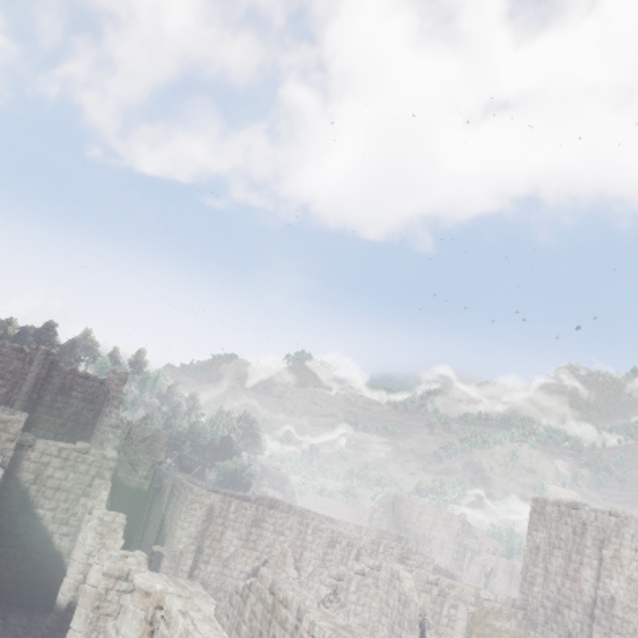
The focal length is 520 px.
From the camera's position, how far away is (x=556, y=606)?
30.6 meters

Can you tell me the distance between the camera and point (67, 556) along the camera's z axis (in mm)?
21973

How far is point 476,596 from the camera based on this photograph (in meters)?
30.1

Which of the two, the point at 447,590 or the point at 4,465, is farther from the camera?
the point at 447,590

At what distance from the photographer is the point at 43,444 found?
2242 centimetres

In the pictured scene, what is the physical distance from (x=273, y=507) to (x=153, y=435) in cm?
1355

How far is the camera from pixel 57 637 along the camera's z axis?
1695 cm

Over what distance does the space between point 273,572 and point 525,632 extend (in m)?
21.4

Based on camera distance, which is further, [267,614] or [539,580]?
[539,580]

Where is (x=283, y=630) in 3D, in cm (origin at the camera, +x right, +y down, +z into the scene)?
(-109, 872, 1422)

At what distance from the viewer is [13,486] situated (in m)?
21.6

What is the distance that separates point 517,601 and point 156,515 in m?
22.3

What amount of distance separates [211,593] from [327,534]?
7537mm

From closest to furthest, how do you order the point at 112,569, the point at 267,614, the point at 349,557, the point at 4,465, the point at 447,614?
the point at 112,569 → the point at 267,614 → the point at 4,465 → the point at 447,614 → the point at 349,557

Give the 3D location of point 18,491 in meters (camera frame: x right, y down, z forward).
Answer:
(-13.77, 7.93, 21.66)

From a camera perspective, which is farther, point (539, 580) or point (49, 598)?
point (539, 580)

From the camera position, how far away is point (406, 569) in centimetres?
2860

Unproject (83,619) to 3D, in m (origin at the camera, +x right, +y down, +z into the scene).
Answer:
(-6.83, 8.71, 13.86)

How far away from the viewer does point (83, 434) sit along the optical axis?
31620mm

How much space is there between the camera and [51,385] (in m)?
31.1

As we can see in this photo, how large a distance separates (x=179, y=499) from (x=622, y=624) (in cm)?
2328

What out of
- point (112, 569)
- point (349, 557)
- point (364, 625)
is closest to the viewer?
point (112, 569)

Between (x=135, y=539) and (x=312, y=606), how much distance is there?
93.6 feet
